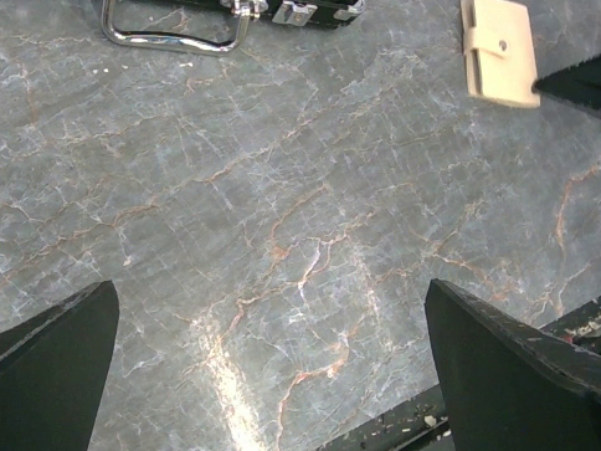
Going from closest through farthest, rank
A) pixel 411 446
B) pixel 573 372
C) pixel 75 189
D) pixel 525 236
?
pixel 573 372 → pixel 75 189 → pixel 411 446 → pixel 525 236

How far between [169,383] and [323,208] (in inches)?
6.66

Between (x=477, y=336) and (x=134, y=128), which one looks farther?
(x=134, y=128)

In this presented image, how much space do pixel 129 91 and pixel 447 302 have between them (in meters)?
0.298

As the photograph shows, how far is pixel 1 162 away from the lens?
0.318 m

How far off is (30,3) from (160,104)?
106mm

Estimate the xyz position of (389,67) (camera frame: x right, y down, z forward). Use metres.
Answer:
(0.077, -0.138, 0.473)

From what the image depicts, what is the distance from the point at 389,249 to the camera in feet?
1.413

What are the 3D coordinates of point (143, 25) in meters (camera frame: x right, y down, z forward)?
(-0.112, -0.143, 0.378)

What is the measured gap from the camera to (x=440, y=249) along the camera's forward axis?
45.4cm

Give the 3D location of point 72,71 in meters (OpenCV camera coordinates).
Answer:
(-0.151, -0.102, 0.349)

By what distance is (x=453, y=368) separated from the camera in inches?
5.04

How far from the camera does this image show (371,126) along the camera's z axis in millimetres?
450

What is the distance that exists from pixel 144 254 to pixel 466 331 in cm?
26.3

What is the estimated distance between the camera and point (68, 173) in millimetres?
334

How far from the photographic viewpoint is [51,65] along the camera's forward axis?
1.129 ft

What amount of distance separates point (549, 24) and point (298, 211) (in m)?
0.388

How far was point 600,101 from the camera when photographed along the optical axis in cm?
48.7

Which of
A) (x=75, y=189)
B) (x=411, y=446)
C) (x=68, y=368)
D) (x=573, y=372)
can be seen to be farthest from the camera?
(x=411, y=446)

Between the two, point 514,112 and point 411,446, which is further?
point 514,112

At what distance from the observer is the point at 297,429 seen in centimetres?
36.5

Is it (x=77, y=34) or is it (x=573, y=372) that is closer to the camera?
(x=573, y=372)

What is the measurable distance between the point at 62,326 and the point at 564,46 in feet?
2.052
